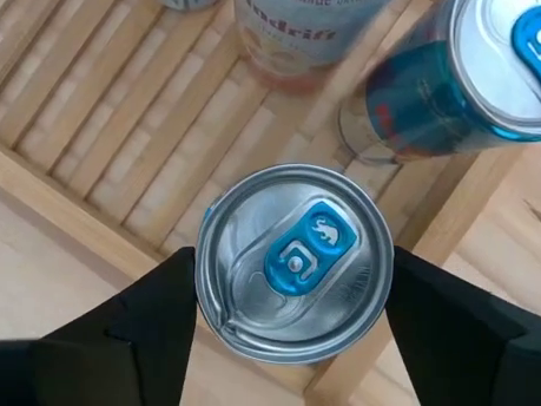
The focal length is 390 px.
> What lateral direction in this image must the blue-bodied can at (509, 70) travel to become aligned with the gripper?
left
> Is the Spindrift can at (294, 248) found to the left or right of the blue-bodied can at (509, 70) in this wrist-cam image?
left
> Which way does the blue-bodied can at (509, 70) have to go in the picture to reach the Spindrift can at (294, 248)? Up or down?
down
